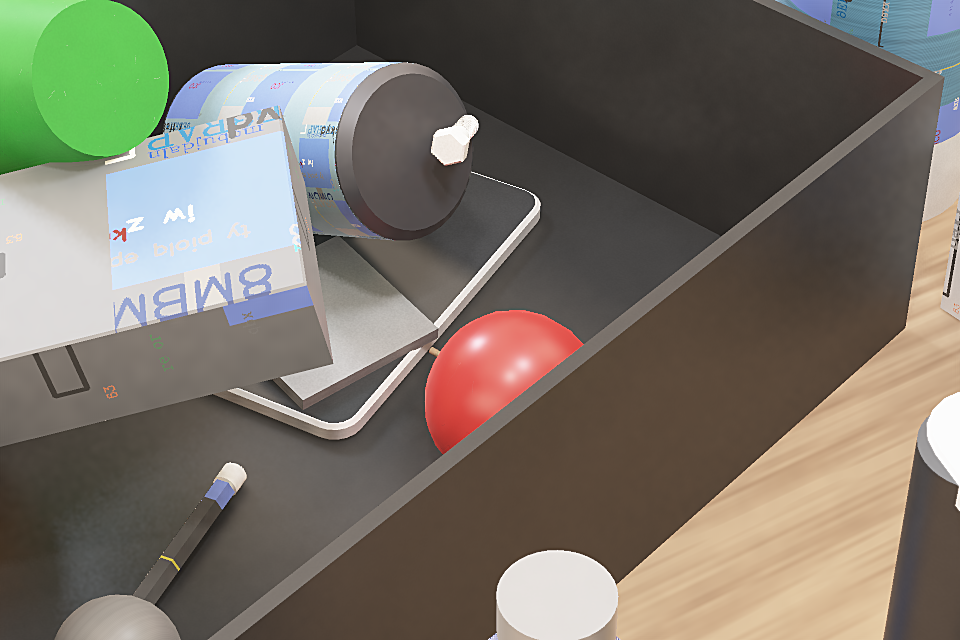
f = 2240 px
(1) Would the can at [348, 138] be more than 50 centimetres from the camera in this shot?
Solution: Yep.
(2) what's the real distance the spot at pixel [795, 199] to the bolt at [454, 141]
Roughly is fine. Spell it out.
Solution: Fourteen centimetres.
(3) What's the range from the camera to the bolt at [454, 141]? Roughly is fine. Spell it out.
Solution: Eighty-two centimetres.
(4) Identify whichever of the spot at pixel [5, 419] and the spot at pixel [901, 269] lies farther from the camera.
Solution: The spot at pixel [901, 269].
